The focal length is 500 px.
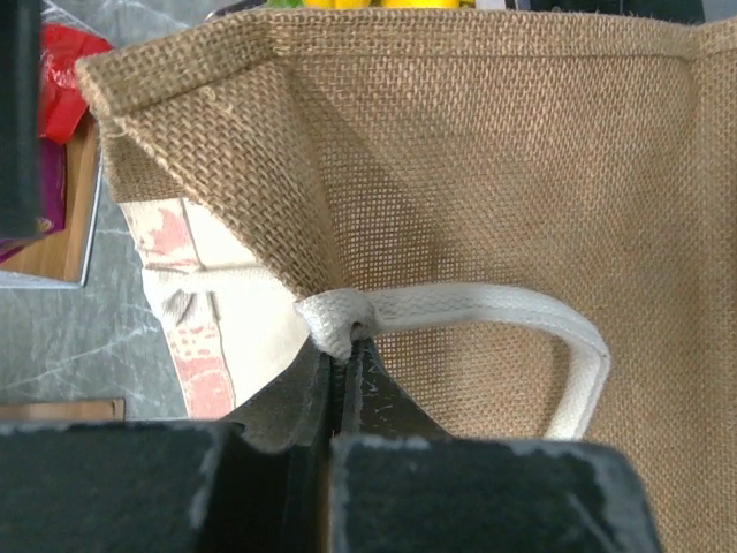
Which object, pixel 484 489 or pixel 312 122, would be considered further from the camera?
pixel 312 122

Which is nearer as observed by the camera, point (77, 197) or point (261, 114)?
point (261, 114)

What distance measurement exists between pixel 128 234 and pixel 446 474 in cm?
59.2

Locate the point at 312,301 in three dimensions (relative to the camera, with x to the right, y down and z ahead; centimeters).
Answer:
(-1.4, 0.6, 12.1)

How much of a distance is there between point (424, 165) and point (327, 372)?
0.289ft

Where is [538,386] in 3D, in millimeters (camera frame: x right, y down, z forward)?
(68, 44, 198)

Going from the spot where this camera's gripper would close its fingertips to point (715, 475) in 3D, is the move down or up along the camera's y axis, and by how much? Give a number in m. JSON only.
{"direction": "down", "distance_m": 0.070}

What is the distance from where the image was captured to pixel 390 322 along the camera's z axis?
0.447 feet

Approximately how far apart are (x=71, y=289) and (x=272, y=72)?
549 mm

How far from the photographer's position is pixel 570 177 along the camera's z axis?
185 millimetres

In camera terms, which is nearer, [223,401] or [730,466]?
[730,466]

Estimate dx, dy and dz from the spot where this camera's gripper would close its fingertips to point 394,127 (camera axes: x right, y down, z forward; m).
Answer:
(0.014, -0.066, 0.010)

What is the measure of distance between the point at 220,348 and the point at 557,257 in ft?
0.60

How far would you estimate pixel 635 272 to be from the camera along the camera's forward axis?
21.2 cm

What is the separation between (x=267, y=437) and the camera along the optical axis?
0.236ft

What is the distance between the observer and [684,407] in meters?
0.22

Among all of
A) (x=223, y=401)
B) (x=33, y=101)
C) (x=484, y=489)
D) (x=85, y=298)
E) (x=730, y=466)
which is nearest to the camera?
(x=484, y=489)

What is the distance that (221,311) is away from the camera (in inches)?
10.55

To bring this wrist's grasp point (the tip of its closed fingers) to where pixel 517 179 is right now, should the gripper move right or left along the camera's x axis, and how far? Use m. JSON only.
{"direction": "right", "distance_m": 0.060}

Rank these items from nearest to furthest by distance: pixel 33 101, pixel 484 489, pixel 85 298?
pixel 484 489, pixel 33 101, pixel 85 298

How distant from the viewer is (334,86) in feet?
0.49

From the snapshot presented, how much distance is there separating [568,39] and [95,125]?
0.58 metres

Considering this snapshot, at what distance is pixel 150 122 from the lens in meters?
0.11

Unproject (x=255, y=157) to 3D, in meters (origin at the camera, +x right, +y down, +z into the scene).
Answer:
(-0.028, -0.030, 0.124)

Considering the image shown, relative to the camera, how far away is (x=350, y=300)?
0.413ft

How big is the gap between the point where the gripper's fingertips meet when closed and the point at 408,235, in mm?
44

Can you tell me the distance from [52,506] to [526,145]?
17.4 centimetres
